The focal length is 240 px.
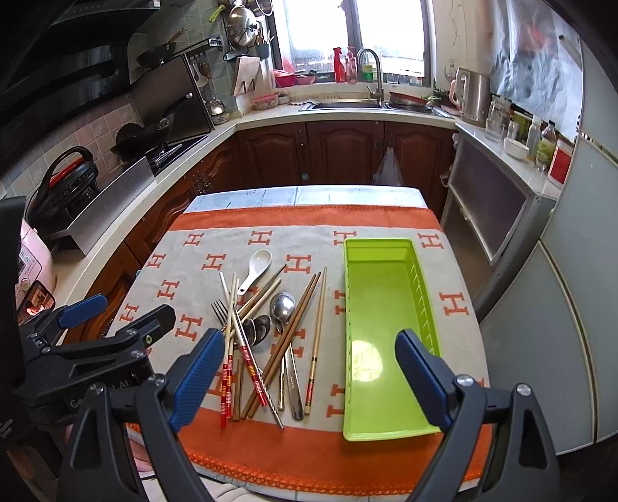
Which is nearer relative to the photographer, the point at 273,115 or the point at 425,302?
the point at 425,302

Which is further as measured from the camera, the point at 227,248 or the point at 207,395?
the point at 227,248

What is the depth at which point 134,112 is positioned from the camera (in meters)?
0.804

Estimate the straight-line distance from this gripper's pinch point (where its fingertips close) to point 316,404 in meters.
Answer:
0.187

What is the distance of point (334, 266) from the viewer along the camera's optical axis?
0.412 meters

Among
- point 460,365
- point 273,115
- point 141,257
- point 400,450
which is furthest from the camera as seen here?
point 273,115

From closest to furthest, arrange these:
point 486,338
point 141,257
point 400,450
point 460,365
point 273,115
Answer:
1. point 400,450
2. point 460,365
3. point 141,257
4. point 486,338
5. point 273,115

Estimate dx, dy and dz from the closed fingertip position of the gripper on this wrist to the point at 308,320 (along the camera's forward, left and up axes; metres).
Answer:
(0.215, 0.004, -0.044)

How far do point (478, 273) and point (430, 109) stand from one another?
2.980 feet

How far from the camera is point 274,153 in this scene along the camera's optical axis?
1.083 meters

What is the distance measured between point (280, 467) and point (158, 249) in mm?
538

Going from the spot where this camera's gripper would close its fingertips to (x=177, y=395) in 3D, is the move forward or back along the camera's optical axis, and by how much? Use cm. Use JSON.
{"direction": "back", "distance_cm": 6.4}

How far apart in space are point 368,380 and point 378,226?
310 mm

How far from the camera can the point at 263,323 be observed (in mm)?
316

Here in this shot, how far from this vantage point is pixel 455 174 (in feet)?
2.969

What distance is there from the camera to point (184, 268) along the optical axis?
448 mm

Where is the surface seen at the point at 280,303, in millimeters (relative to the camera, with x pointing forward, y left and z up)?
(364, 46, -57)

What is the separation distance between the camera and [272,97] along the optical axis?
1130 mm

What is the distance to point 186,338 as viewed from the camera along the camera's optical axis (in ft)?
1.104

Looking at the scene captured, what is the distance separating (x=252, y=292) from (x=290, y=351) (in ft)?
0.432

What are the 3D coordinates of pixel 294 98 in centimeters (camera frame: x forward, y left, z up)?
(127.7, 10.2, 111.6)

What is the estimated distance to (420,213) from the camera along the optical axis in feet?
1.612

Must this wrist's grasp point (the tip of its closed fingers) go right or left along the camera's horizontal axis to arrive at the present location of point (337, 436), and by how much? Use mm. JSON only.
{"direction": "right", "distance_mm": 31}

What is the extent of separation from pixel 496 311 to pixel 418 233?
0.513 m

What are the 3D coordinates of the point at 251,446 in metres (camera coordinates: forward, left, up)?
(0.222, 0.072, -0.222)

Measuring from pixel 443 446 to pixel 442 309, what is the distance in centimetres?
32.7
